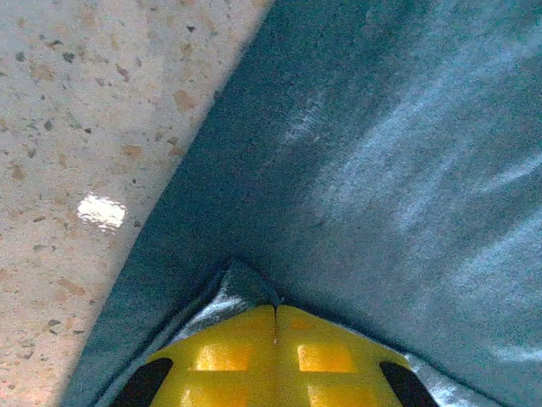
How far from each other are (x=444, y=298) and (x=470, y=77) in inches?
2.89

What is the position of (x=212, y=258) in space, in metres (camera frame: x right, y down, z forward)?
(-0.017, 0.016, 0.093)

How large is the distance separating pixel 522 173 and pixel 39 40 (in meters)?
0.127

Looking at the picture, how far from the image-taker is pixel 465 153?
0.297ft

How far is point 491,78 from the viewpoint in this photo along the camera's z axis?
82mm

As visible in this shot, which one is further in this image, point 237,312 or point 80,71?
point 237,312

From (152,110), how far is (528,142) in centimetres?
10.1

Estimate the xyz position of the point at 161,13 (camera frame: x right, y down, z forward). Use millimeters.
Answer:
(-22, -38, 66)

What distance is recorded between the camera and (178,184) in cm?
8.2

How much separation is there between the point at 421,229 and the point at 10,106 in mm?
109

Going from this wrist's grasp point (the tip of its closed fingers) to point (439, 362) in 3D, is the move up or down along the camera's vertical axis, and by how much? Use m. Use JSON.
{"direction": "down", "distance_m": 0.029}

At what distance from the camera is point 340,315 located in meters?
0.110

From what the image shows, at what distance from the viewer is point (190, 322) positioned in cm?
10.0

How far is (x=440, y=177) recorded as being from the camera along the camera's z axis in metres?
0.093

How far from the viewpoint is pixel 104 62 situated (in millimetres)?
68

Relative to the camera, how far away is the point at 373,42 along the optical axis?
75 millimetres

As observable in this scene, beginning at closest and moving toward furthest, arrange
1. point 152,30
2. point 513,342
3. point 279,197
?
point 152,30
point 279,197
point 513,342

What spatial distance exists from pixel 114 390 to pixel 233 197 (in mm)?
81

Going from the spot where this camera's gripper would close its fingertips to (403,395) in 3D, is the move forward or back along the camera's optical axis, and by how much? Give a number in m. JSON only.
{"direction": "back", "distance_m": 0.040}

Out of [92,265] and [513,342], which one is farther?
[513,342]

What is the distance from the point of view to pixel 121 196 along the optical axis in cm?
8.2

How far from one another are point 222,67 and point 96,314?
7.8 centimetres

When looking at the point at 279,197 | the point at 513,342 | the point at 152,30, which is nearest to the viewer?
the point at 152,30

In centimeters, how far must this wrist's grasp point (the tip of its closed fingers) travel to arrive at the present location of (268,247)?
2.2

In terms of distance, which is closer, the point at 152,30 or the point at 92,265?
the point at 152,30

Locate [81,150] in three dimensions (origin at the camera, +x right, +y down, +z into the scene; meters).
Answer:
(-0.044, -0.012, 0.075)

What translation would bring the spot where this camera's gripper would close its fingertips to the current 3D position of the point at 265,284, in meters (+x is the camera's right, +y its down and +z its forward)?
(-0.003, -0.010, 0.006)
